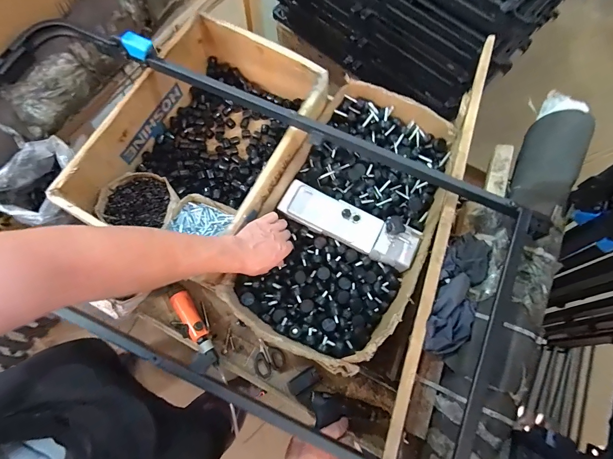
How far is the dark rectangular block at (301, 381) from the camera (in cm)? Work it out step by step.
Edges: (289, 392), (318, 373)
Actual span ≈ 7.7 cm
Apparent span = √((318 - 289)² + (392 - 373)²) = 35 px
Focal length ≈ 320 px
Distance from the camera = focal length · actual span / apparent span = 320 · 7.7 / 35 = 70.4 cm
